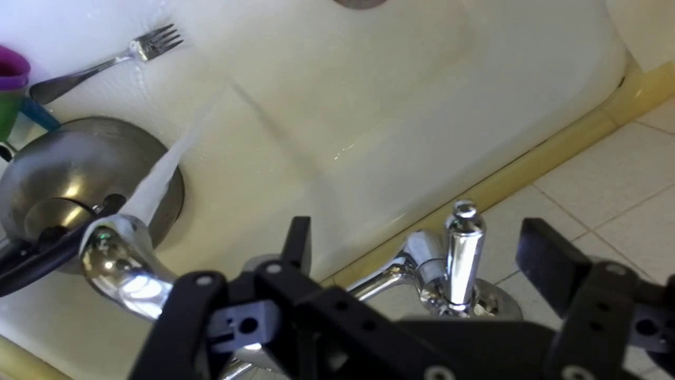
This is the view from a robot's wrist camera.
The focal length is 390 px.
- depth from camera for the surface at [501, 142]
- 0.415 meters
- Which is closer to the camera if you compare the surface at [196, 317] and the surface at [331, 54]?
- The surface at [196, 317]
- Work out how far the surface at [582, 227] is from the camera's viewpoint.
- 0.318 meters
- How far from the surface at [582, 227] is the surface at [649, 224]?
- 0.044 meters
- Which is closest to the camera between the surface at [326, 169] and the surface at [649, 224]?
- The surface at [649, 224]
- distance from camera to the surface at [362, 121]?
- 0.529 meters
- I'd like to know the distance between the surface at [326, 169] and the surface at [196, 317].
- 0.462 meters
